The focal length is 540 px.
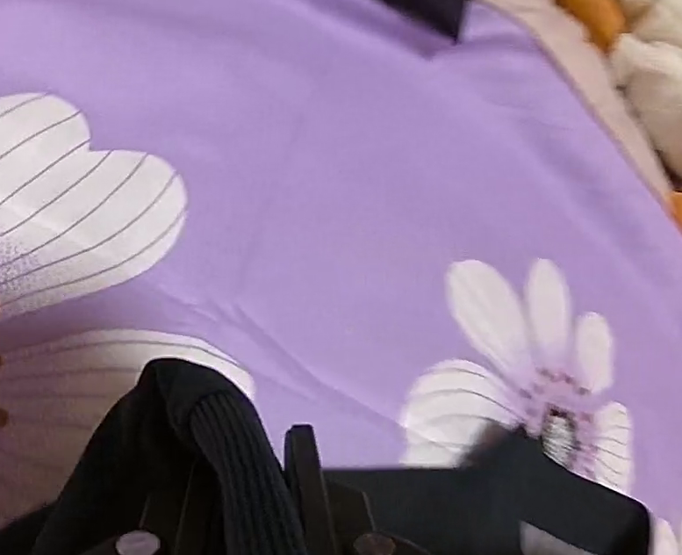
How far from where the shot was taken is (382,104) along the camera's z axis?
29.4 cm

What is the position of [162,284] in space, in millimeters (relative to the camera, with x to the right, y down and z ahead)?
(-59, 2, 173)

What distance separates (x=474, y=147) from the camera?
340 millimetres

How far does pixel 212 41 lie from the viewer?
0.230 m

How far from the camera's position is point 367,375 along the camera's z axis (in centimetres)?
21.5

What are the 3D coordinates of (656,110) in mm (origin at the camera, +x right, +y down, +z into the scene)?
(364, -190, 516)

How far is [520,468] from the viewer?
0.239 m

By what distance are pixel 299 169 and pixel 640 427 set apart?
1.120 feet

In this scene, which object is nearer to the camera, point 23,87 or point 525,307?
point 23,87

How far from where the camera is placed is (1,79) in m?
0.157

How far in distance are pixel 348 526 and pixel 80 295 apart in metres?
0.114

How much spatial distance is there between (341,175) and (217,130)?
0.064 m

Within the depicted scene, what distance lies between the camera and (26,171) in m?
0.154

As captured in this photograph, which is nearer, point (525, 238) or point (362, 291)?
point (362, 291)

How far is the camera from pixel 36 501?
12.0 centimetres

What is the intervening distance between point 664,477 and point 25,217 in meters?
0.490

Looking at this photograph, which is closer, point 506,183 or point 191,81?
point 191,81

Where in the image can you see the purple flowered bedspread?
(174, 103)
